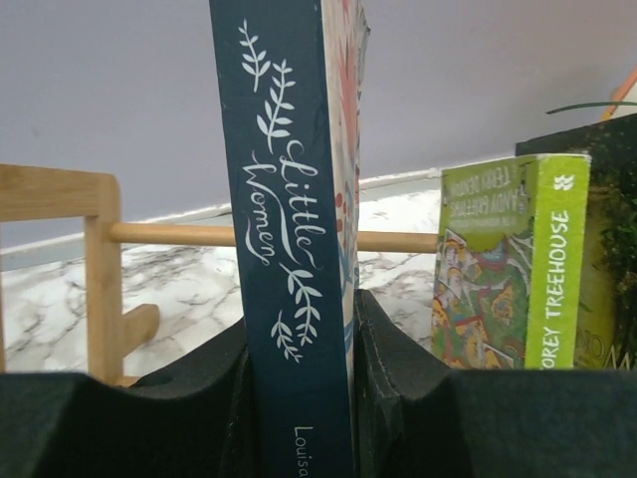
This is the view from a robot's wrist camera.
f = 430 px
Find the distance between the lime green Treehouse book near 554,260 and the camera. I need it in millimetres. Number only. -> 181
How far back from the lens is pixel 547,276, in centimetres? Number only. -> 18.2
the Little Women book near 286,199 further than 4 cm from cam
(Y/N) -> Y
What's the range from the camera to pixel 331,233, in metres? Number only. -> 0.082
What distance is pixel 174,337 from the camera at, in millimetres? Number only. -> 402
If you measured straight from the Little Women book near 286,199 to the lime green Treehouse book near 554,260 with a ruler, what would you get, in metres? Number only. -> 0.149
